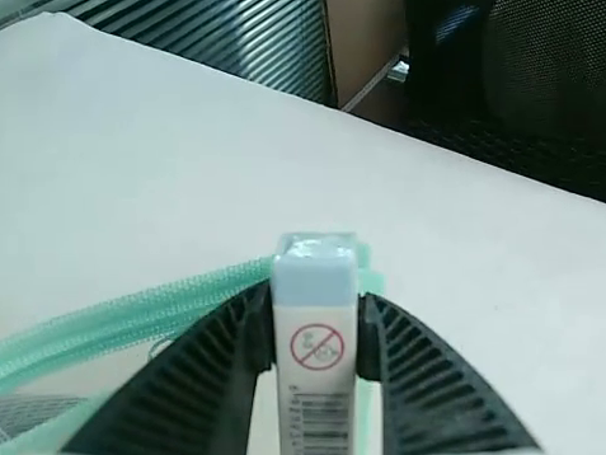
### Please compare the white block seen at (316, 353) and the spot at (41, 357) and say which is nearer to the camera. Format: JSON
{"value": "white block seen at (316, 353)"}

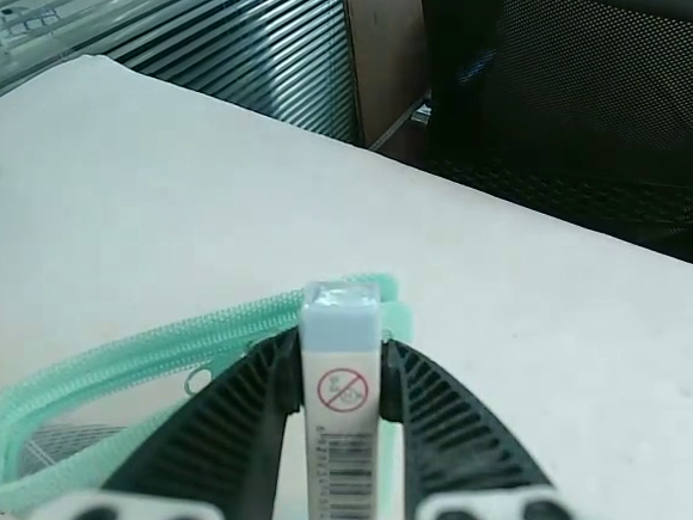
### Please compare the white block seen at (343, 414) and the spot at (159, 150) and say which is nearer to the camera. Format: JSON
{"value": "white block seen at (343, 414)"}

